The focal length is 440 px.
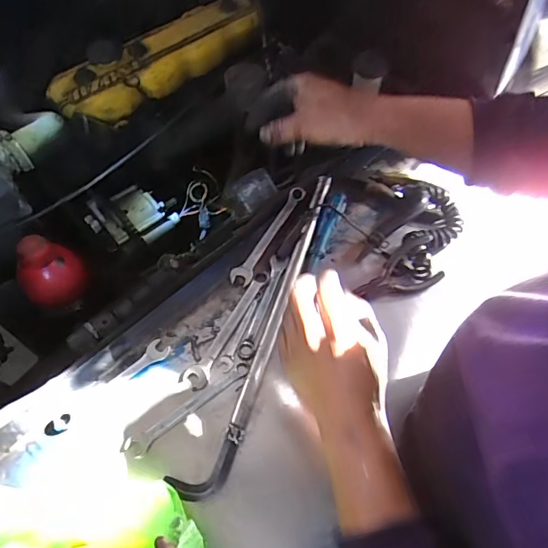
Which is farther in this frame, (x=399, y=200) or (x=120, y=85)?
(x=120, y=85)

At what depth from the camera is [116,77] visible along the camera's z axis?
32.20 inches

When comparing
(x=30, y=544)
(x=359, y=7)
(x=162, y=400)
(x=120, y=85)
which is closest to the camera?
(x=30, y=544)

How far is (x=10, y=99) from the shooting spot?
0.785m

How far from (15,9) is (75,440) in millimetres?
928

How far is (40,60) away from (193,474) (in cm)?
102.4

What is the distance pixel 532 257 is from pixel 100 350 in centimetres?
54.6

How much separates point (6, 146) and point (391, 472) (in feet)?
2.077

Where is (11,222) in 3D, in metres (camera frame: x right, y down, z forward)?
(-0.367, -0.071, 0.610)

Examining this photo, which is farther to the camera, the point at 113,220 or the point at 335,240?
the point at 113,220

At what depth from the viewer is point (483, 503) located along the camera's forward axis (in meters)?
0.270

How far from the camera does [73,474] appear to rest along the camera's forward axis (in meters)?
0.463

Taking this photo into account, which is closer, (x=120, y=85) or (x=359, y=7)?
(x=359, y=7)

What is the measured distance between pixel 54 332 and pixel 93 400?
28.9 cm

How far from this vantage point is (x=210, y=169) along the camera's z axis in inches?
36.19

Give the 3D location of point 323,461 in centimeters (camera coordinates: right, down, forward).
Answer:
(5.5, 20.9, 48.6)

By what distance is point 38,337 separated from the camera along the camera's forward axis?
72.6cm

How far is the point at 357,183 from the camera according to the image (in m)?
0.635

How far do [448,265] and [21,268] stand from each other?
60.1 cm

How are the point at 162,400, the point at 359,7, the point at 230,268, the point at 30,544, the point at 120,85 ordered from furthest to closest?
1. the point at 120,85
2. the point at 359,7
3. the point at 230,268
4. the point at 162,400
5. the point at 30,544

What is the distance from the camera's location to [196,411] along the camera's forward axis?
0.491m

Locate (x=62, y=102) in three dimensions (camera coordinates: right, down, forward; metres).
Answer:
(-0.380, -0.308, 0.786)

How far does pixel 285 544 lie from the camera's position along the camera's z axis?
436 mm
